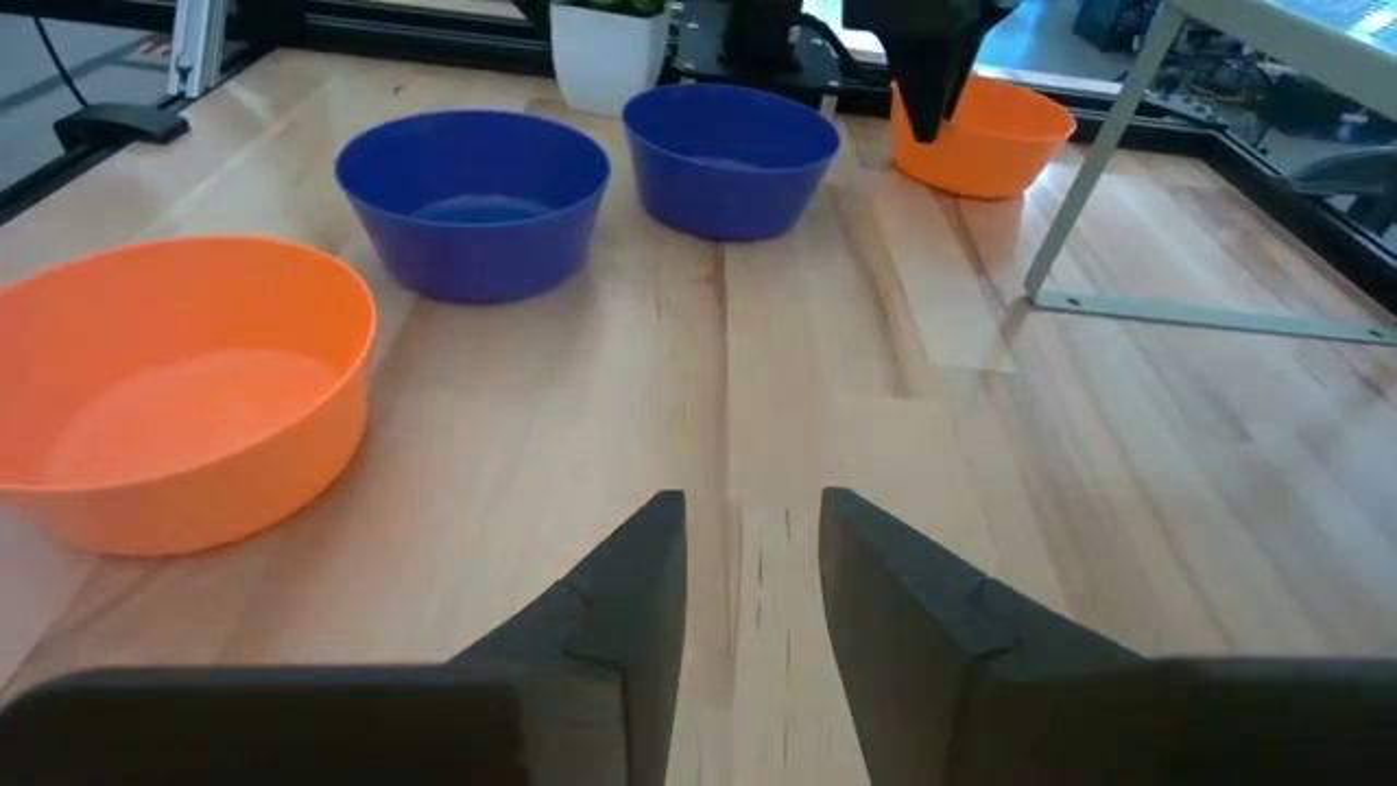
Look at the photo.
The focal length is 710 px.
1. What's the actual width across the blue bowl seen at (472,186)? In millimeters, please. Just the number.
98
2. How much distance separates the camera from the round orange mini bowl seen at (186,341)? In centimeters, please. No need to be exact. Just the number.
26
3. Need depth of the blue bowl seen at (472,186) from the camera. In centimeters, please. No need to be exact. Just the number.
37
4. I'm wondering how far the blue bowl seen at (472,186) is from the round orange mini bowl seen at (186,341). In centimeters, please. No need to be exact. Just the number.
16
